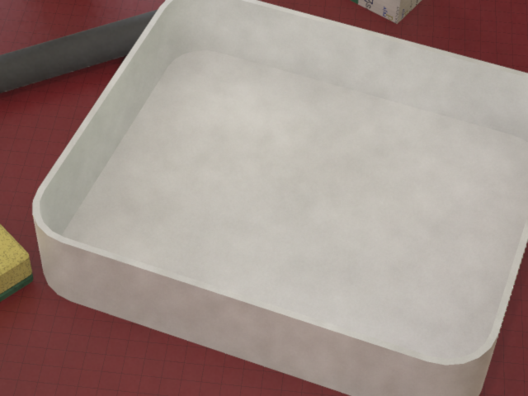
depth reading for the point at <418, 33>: 907 millimeters
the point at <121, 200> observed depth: 793 millimeters
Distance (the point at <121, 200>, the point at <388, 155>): 180 millimeters
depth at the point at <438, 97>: 839 millimeters
